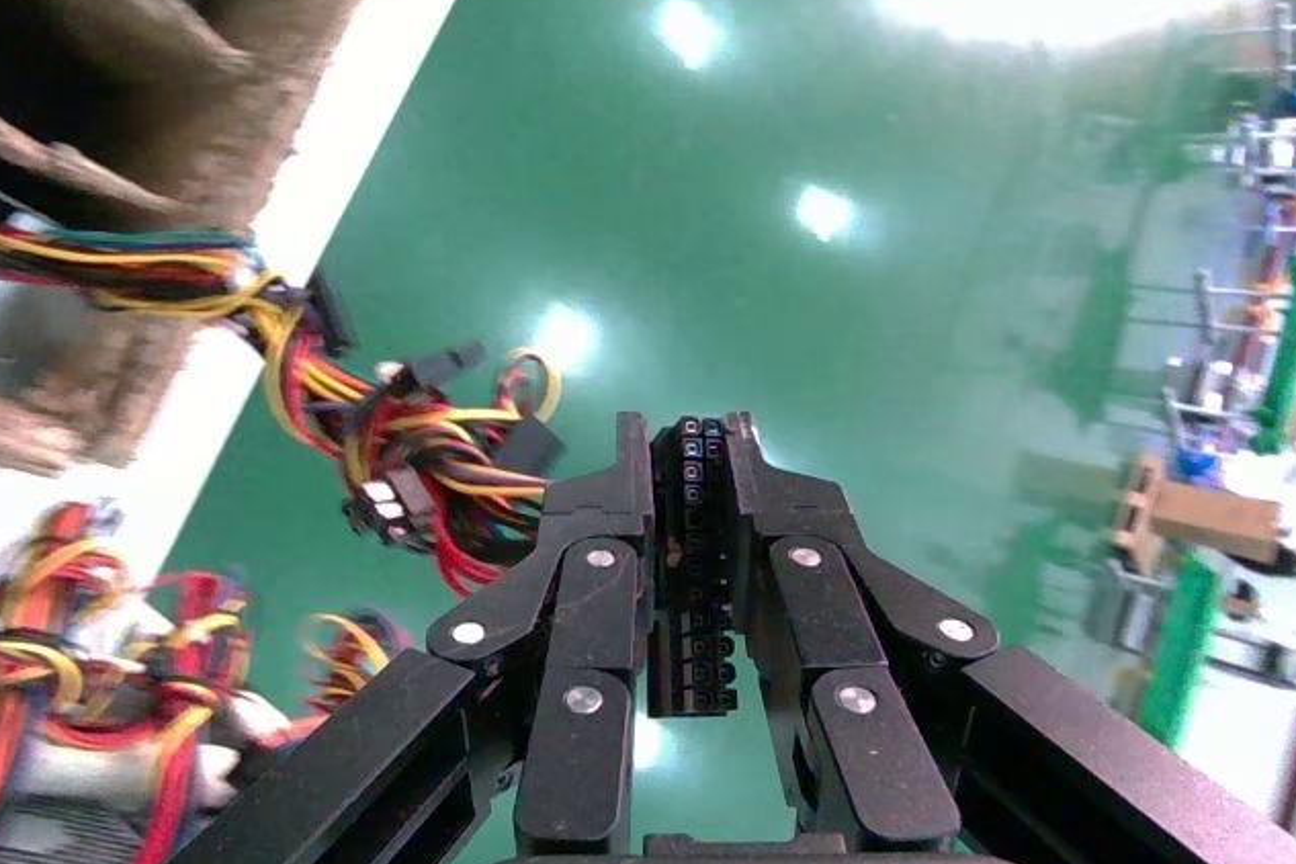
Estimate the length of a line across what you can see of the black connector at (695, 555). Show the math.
Physical span: about 4.8 cm
Endpoints: (691, 716), (699, 417)
Span in the image = sqrt((699 - 691)^2 + (716 - 417)^2) = 299 px
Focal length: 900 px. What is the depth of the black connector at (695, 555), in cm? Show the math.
Distance = focal length * physical span / span in the image = 900 * 4.8 / 299 = 14.4 cm
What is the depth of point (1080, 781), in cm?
7.9
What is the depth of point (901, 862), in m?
0.06
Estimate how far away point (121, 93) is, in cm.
36.7
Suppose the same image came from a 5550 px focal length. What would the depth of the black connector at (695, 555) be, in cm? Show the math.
Distance = focal length * physical span / span in the image = 5550 * 4.8 / 299 = 89.1 cm
